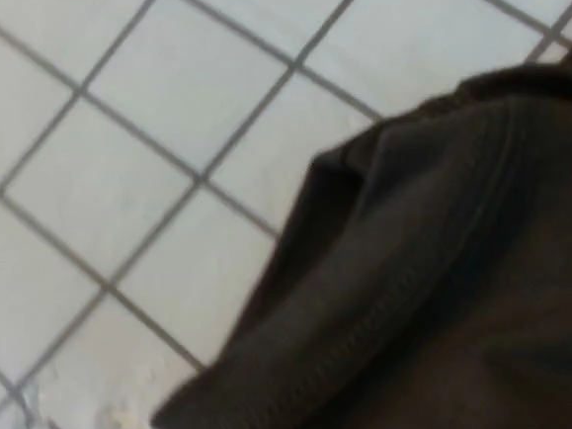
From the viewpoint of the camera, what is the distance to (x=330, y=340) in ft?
0.643

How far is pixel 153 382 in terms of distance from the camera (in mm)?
236

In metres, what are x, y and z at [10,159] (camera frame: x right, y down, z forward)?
(-0.082, -0.017, 0.263)

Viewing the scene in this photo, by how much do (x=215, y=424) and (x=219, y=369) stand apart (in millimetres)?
13

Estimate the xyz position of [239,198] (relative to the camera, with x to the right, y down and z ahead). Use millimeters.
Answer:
(-12, -4, 244)

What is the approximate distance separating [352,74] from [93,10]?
82 mm

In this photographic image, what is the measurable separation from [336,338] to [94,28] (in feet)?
0.422

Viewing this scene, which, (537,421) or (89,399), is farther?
(89,399)

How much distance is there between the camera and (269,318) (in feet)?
0.670

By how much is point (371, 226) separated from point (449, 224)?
0.016 metres

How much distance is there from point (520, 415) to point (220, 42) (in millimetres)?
130

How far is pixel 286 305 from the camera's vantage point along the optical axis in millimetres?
203

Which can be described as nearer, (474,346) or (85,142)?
(474,346)

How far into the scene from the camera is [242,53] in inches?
9.99

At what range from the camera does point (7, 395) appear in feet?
0.803

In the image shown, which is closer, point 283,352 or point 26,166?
point 283,352

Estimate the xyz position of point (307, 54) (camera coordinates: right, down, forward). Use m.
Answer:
(0.005, -0.043, 0.249)

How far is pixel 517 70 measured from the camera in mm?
215

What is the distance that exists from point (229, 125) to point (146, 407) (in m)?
0.081

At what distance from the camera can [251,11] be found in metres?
0.256

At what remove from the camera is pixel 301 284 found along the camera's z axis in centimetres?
20.6
